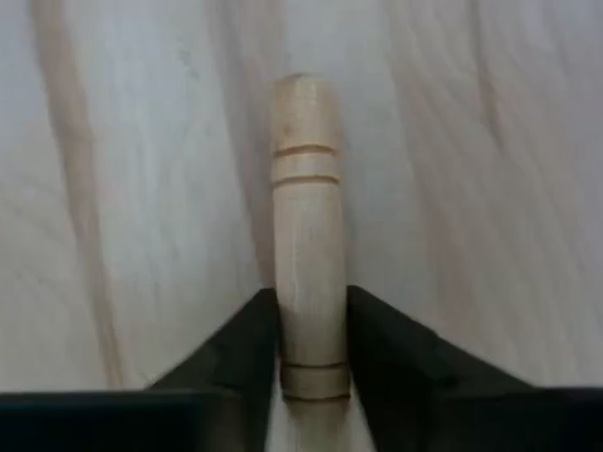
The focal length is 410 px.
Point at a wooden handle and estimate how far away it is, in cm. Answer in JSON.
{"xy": [309, 227], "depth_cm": 9.3}
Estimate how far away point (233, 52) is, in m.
0.111
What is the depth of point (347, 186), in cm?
11.0
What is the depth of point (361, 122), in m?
0.110
